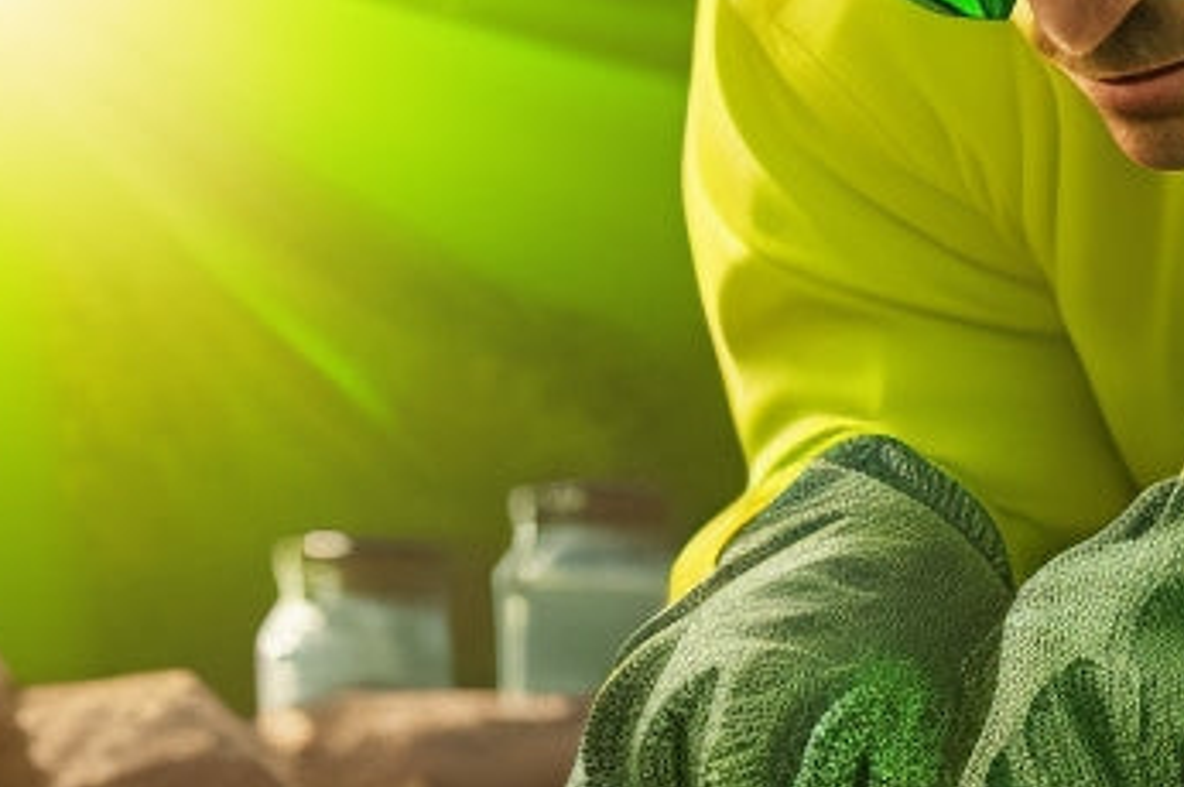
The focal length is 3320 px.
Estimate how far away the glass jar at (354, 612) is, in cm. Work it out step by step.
Endpoints: (255, 636), (452, 636)
True size ≈ 29.5 cm
Size in pixels = 452 − 255 = 197 px
Distance = focal length × true size / size in pixels = 3320 × 29.5 / 197 = 497.2 cm
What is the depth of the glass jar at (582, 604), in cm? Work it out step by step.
Endpoints: (580, 481), (580, 702)
True size ≈ 33.0 cm
Size in pixels = 702 − 481 = 221 px
Distance = focal length × true size / size in pixels = 3320 × 33.0 / 221 = 495.7 cm
